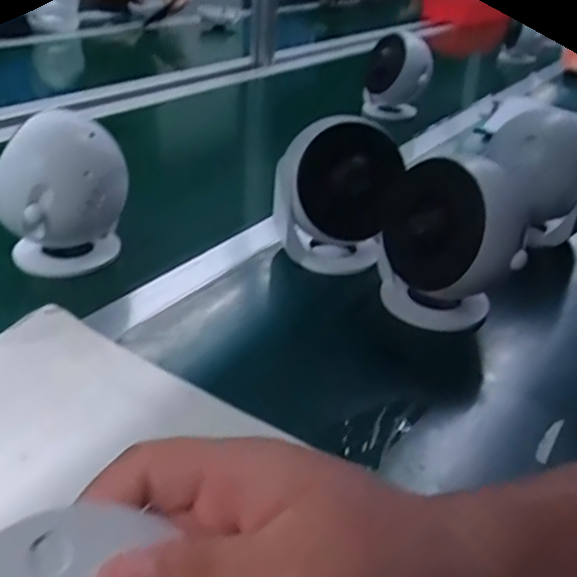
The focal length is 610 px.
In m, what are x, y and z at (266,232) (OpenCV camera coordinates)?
(-0.021, -0.053, 0.583)

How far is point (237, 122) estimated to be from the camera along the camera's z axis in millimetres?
1327

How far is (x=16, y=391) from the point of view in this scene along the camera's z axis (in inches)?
15.35

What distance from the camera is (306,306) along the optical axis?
525 mm

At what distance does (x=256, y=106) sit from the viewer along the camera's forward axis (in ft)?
4.225

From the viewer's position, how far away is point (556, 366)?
533 mm

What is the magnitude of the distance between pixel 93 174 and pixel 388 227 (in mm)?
243

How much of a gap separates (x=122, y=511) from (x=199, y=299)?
34.0cm

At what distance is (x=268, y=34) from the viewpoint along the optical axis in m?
1.178

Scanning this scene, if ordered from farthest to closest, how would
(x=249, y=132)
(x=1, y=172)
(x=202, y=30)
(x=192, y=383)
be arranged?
(x=202, y=30) > (x=249, y=132) > (x=1, y=172) > (x=192, y=383)

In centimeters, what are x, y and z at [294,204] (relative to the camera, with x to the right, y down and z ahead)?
(0.6, -7.4, 54.1)

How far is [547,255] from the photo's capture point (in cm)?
66.3

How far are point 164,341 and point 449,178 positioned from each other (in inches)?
9.67

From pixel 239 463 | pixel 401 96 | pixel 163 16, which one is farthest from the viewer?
pixel 163 16

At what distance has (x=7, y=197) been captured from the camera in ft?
1.596

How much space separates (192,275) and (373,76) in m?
0.579

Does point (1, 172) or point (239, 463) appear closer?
point (239, 463)

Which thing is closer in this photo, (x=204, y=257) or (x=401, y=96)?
(x=204, y=257)

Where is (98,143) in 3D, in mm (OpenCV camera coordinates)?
(-156, -119, 504)

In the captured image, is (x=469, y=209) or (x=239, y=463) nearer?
(x=239, y=463)

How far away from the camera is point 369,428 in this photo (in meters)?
0.400

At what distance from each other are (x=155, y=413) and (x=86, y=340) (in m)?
0.088

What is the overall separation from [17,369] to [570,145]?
489 millimetres
